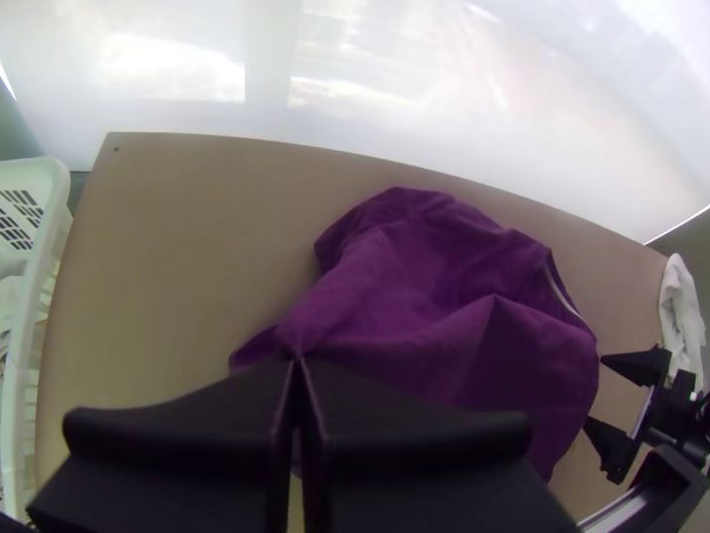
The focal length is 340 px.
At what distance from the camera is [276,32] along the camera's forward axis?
0.425m

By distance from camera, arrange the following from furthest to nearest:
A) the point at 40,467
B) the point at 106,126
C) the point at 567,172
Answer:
the point at 567,172 → the point at 106,126 → the point at 40,467

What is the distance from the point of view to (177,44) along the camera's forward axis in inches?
16.21

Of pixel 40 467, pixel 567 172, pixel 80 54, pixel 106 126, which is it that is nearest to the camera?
pixel 40 467

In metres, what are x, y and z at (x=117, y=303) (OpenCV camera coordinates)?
(-0.214, 0.034, 0.254)

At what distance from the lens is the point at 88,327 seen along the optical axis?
0.781 ft

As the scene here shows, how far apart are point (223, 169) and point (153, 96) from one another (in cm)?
36.8

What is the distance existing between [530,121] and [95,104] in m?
0.887

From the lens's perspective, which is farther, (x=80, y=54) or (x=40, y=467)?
(x=80, y=54)

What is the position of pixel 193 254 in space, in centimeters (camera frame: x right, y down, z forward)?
(-14.9, -1.2, 29.1)

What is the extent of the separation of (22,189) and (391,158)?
2.265 feet

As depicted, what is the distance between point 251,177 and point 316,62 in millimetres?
295

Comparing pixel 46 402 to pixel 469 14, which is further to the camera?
pixel 469 14

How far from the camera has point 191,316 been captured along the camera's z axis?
0.273 metres

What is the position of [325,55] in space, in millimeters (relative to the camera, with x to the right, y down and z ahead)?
(-33, -342, 477)

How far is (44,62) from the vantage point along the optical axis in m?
0.343

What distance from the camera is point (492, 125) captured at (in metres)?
0.620

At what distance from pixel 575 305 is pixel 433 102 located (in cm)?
42.4

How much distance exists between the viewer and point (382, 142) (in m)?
0.680

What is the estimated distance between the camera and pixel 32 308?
0.203m

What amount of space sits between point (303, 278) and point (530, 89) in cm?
55.3

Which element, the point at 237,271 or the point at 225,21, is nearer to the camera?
the point at 237,271

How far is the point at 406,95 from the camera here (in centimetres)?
56.3
